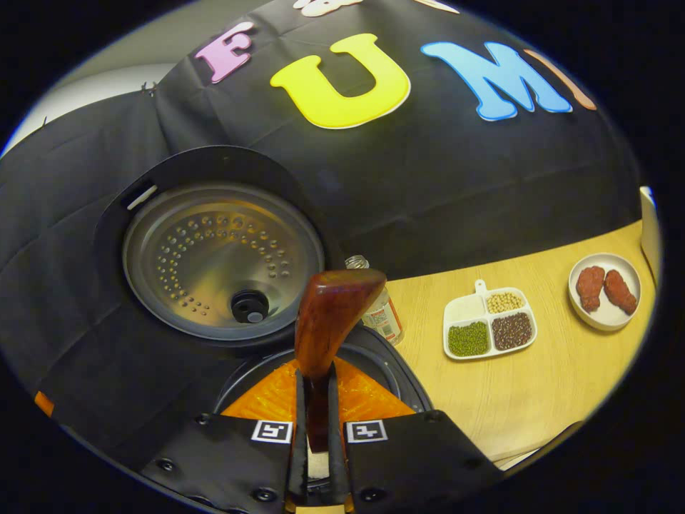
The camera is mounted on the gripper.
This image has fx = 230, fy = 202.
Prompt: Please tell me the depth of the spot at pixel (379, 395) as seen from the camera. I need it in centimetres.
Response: 9.1cm

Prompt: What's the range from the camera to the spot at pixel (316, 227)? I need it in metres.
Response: 0.168m

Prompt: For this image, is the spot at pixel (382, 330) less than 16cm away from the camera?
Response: Nope

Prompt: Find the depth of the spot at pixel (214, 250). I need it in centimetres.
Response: 16.4cm

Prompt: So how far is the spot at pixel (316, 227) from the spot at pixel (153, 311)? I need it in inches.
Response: 7.5in

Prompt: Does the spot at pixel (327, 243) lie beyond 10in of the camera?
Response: Nope

